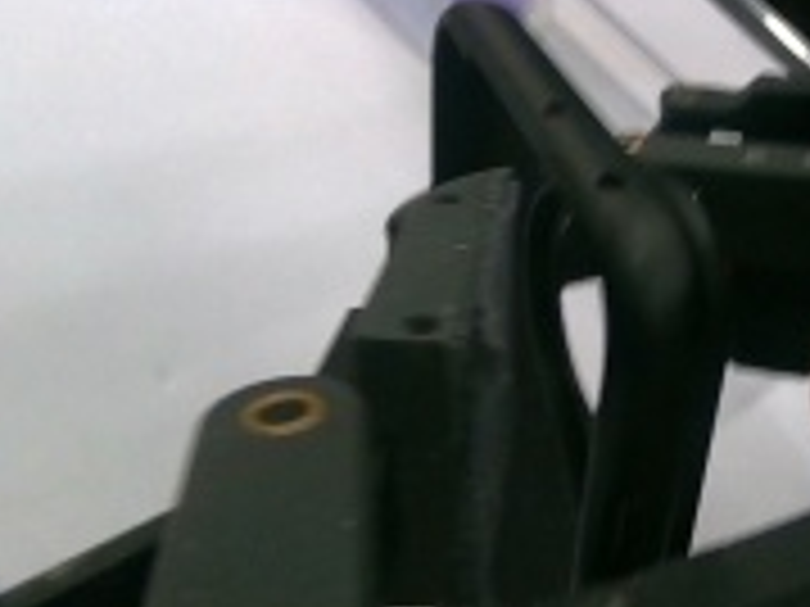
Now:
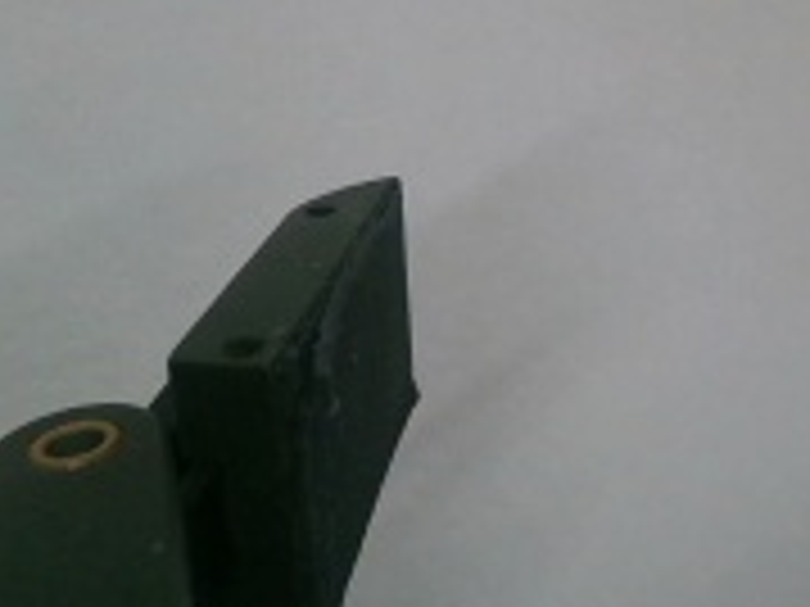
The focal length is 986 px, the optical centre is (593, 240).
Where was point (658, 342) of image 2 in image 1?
out of view
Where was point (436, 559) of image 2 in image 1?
out of view
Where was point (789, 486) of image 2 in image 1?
out of view
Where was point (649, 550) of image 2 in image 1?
out of view
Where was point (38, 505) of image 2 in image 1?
on the gripper
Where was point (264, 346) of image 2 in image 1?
on the gripper
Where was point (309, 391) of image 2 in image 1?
on the gripper
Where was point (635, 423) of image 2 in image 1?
out of view
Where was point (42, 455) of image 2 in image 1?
on the gripper
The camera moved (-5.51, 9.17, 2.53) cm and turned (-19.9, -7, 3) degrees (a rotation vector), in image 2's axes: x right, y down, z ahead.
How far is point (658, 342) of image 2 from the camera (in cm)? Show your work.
Match in image 1: out of view, so can't triangulate
Depth by eye ≈ 17.4 cm
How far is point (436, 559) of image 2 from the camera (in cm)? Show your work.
Match in image 1: out of view, so can't triangulate
Depth by eye ≈ 14.5 cm
